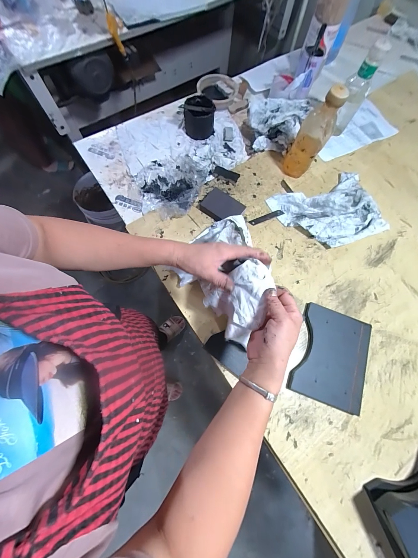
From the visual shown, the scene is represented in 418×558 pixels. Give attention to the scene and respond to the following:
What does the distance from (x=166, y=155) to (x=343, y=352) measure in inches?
26.64

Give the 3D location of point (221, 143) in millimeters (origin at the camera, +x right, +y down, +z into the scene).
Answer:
(39, -411, 667)

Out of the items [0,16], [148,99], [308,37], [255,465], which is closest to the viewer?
[255,465]

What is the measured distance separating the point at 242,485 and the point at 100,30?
1320mm

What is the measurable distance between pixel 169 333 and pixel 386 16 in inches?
68.39

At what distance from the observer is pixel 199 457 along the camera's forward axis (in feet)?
0.839

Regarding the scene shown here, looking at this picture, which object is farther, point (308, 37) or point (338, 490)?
point (308, 37)

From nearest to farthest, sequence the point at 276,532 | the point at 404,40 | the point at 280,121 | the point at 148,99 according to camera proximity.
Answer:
the point at 280,121 → the point at 404,40 → the point at 276,532 → the point at 148,99

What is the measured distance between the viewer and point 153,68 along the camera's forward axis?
133.7 centimetres

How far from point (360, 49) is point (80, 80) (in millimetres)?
1166

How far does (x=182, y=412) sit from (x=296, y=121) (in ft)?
4.389

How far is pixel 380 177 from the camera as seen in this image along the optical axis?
633mm

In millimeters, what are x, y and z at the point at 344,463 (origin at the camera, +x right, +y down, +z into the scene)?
(260, 355, 422)

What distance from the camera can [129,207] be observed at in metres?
0.585

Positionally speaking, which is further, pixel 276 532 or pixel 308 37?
pixel 276 532

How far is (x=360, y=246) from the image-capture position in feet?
1.860

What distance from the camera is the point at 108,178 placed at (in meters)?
0.610

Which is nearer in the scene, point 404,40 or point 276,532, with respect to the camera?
point 404,40

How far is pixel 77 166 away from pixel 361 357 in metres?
2.012

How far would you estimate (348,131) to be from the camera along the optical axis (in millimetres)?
695

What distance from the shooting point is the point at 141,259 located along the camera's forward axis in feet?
1.158

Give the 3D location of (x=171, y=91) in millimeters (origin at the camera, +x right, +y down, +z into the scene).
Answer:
(-264, -1308, 1536)

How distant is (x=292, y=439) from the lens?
43.0cm
